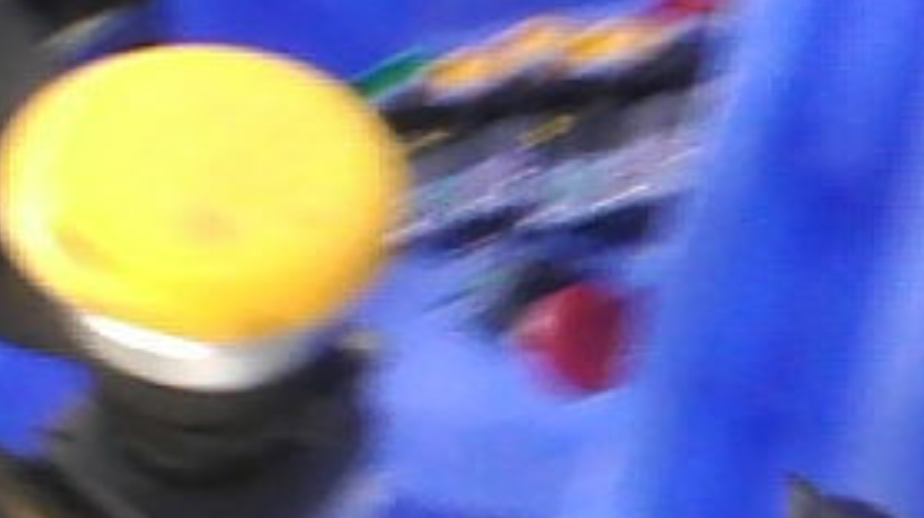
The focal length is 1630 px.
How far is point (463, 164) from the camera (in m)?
0.622
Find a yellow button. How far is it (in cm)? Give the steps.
Position in the image: (204, 194)
Edge pixels: (4, 136), (382, 239)
Span in the image = √((382 - 4)² + (239 - 136)²) = 392 px
Physical span ≈ 4.0 cm
Distance from the camera = focal length · physical span / span in the image = 1630 · 4.0 / 392 = 16.6 cm
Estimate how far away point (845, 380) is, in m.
0.296
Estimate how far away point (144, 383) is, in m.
0.164
